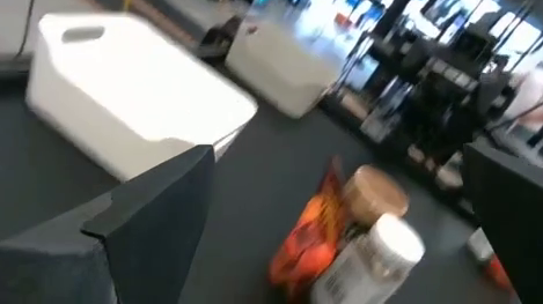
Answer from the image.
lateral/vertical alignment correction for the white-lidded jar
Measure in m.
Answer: right 0.044 metres and down 0.180 metres
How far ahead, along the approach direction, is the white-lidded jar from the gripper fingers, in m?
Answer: around 0.139 metres
